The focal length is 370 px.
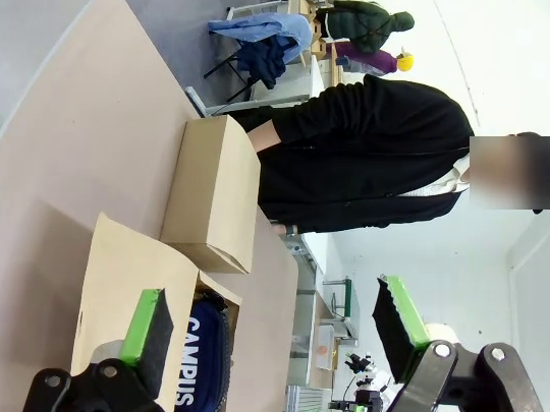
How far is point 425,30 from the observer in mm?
3412

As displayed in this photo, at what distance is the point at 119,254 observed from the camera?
1.211ft

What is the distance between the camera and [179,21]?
206.8cm

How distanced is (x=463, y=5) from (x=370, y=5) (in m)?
1.288

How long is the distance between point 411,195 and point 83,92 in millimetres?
879

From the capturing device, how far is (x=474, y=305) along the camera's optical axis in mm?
3695

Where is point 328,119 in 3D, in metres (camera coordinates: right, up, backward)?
(0.138, 0.220, -0.917)

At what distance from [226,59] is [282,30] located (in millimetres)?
452

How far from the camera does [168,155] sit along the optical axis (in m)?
0.601

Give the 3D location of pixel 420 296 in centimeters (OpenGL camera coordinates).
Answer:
(167.6, -104.2, -395.1)

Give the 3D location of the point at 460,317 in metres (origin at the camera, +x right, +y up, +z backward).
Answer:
(2.099, -1.259, -3.670)

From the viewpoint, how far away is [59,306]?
36.5cm

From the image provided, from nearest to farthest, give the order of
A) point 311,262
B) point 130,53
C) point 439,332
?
point 439,332
point 130,53
point 311,262

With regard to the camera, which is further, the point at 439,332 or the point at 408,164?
the point at 408,164

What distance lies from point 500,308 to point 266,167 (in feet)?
12.704

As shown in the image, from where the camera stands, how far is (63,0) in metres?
1.069

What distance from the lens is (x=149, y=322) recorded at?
4.55 inches

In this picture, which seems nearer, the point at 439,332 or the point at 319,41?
the point at 439,332

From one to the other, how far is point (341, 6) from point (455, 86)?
1.417 meters

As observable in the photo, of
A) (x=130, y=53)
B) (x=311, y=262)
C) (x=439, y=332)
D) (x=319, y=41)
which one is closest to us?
(x=439, y=332)

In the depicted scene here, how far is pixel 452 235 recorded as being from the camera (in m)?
3.985

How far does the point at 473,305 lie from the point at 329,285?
2411mm

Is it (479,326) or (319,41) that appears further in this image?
(479,326)
